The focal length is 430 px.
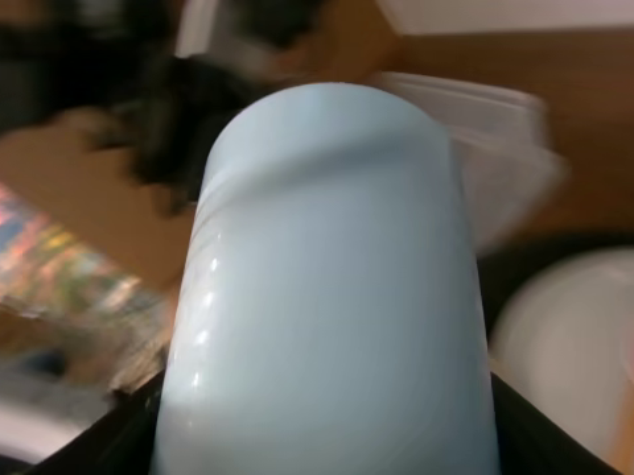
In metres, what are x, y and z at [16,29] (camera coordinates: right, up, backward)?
(-0.175, 0.121, -0.246)

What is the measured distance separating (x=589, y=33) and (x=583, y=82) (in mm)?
102

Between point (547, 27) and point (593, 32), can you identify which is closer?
point (593, 32)

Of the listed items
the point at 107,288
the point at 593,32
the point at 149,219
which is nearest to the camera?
the point at 593,32

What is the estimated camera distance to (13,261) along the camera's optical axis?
2.438m

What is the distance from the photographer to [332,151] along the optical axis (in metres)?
0.084

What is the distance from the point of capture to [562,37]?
1.993ft

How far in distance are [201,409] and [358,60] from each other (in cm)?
101.3

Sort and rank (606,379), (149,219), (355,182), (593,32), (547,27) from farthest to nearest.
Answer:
(149,219) → (547,27) → (593,32) → (606,379) → (355,182)

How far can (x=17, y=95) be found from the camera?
233 mm

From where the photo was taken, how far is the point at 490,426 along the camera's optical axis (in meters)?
0.077

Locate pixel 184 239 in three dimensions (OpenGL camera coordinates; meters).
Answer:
(-0.296, -0.004, -0.955)

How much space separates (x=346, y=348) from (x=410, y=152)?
1.70 inches

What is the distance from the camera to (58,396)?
39.2cm

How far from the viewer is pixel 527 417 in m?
0.080

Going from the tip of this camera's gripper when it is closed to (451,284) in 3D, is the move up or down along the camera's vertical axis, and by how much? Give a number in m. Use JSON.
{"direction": "up", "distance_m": 0.026}

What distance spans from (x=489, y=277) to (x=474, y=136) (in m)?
0.230

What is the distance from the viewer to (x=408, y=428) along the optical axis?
6.6cm

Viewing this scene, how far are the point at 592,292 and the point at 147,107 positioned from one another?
14.41 inches

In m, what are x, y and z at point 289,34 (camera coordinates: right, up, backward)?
(-0.015, 0.109, -0.230)

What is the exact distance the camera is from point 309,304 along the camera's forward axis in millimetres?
71

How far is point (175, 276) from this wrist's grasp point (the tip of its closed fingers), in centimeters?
94.2

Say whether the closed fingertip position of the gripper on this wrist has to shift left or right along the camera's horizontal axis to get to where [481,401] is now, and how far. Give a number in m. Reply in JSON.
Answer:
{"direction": "right", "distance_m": 0.030}

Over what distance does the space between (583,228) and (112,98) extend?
0.414 metres

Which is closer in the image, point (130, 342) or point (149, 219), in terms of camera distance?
point (149, 219)

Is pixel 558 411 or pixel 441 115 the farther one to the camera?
pixel 441 115

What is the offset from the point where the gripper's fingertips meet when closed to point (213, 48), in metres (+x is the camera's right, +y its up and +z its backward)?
(-0.051, 0.129, -0.117)
